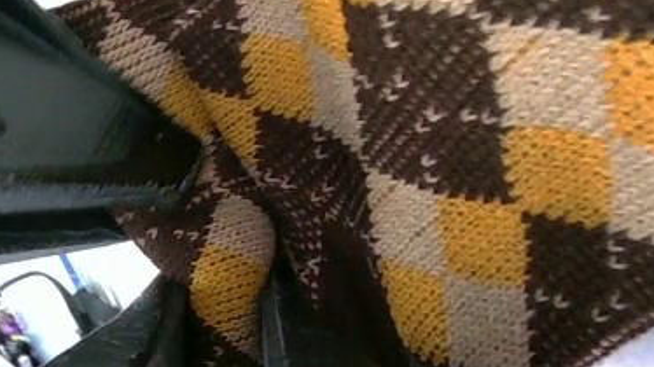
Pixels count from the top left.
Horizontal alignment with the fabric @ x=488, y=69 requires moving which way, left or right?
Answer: Right.
